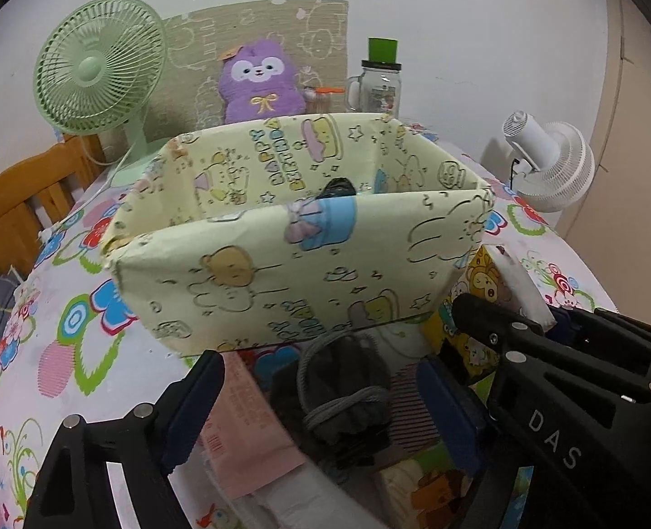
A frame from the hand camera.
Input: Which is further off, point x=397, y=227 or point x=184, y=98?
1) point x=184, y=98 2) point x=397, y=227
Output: 1) point x=184, y=98
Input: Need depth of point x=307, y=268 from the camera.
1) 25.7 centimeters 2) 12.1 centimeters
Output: 2) 12.1 centimeters
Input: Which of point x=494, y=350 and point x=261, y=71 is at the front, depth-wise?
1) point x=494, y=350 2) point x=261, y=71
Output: 1) point x=494, y=350
